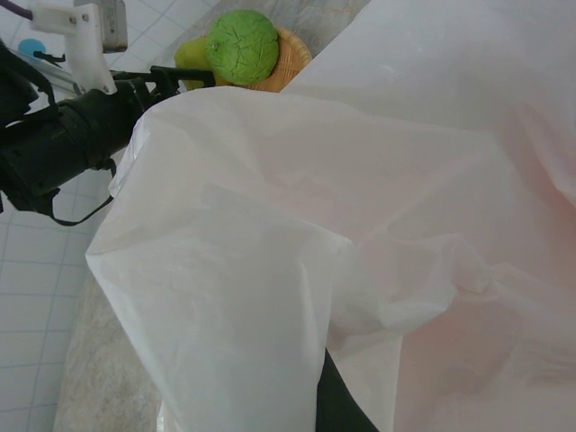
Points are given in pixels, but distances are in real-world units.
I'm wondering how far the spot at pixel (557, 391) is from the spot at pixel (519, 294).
approximately 47 millimeters
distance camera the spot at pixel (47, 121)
approximately 274 millimeters
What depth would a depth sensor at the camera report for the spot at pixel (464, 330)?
approximately 201 millimeters
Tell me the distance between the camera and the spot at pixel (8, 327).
approximately 664 millimeters
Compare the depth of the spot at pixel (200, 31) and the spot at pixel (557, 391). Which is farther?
the spot at pixel (200, 31)
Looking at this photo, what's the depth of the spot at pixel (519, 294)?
approximately 185 millimeters
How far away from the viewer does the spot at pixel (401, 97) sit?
approximately 237 millimeters
